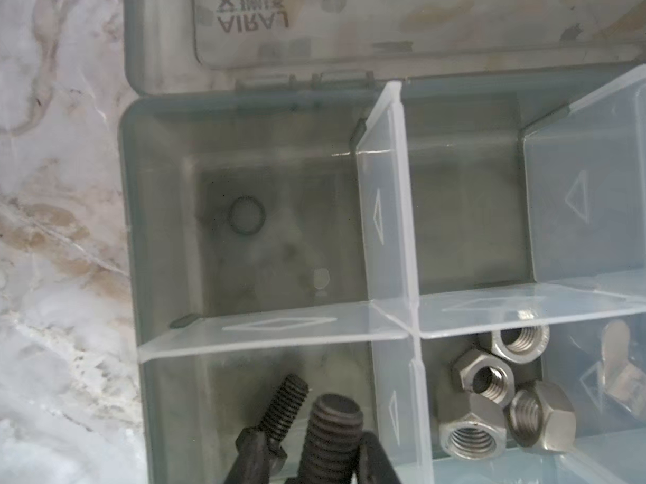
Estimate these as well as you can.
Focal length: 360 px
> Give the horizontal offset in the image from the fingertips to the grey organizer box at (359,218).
From here, 1.8 centimeters right.
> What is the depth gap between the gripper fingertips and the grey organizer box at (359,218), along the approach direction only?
Roughly 7.4 centimeters ahead of the tips.
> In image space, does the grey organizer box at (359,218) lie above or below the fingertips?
The grey organizer box at (359,218) appears above the fingertips in the image.
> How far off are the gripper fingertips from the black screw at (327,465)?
Looks like 1.6 centimeters.
